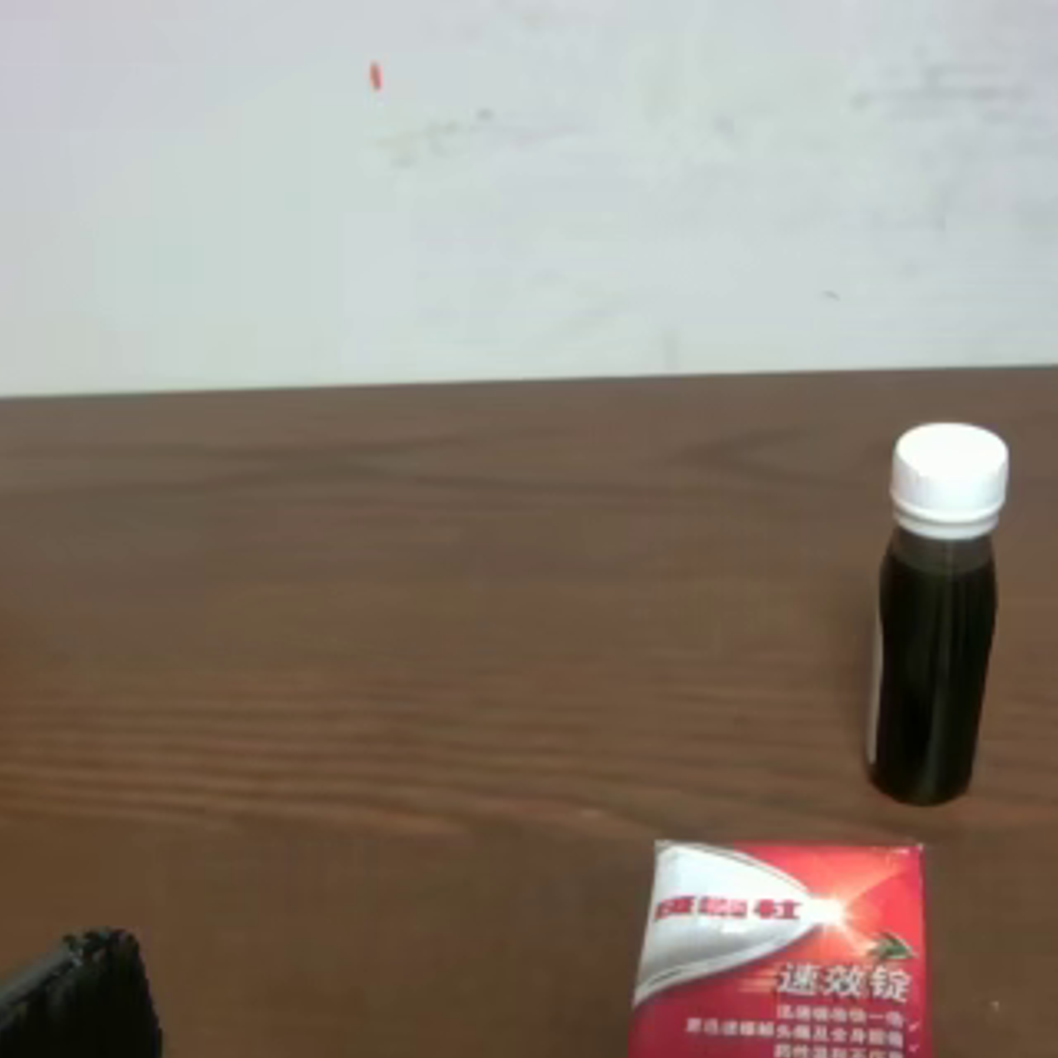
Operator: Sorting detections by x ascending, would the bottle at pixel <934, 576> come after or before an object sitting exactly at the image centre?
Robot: After.
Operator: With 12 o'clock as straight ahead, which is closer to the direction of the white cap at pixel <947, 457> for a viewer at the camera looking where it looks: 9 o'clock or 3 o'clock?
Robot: 3 o'clock.
